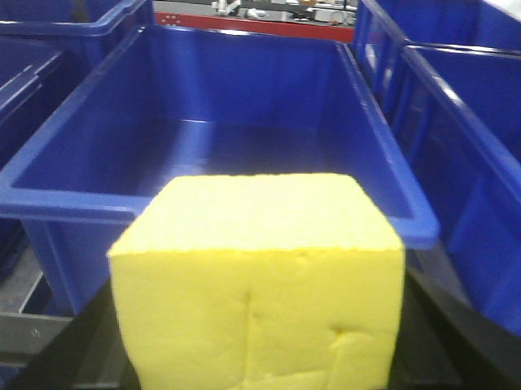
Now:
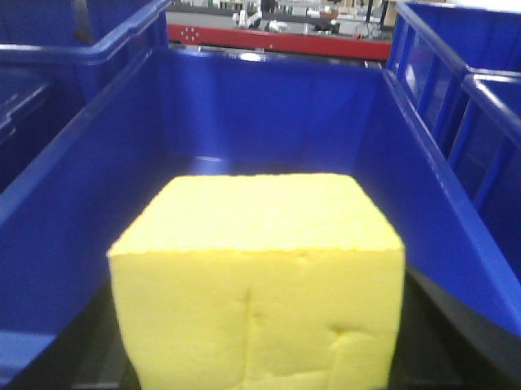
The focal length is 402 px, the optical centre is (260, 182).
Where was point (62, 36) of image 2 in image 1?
[60, 16]
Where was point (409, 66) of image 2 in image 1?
[370, 45]
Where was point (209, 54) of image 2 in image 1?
[193, 29]
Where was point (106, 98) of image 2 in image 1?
[111, 63]
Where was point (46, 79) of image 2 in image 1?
[59, 48]
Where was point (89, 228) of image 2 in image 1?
[102, 163]
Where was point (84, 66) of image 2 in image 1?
[90, 38]
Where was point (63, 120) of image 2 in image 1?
[72, 84]
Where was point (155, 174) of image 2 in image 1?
[148, 133]
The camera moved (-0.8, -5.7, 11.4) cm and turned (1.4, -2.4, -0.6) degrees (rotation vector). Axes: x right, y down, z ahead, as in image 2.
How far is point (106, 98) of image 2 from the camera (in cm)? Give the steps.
In image 1: (111, 63)
Lens distortion: small
Corrected for the turn = (111, 63) rotated by (-1.4, 2.4, 0.6) degrees = (132, 74)
Disparity in x = 132 - 106 = 26 px
Pixels from centre = 132 - 260 = -128 px
Depth = (focal length * move right - pixels from centre * move ahead) / disparity = (402 * (-0.8) - (-128) * 11.4) / 26 = (-321.6 - (-1459.2)) / 26 = 1137.6 / 26 = 43.8 cm
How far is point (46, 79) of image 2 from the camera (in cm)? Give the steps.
In image 1: (59, 48)
Lens distortion: small
Corrected for the turn = (59, 48) rotated by (-1.4, 2.4, 0.6) degrees = (82, 59)
Disparity in x = 82 - 46 = 36 px
Pixels from centre = 82 - 260 = -178 px
Depth = (focal length * move right - pixels from centre * move ahead) / disparity = (402 * (-0.8) - (-178) * 11.4) / 36 = (-321.6 - (-2029.2)) / 36 = 1707.6 / 36 = 47.4 cm
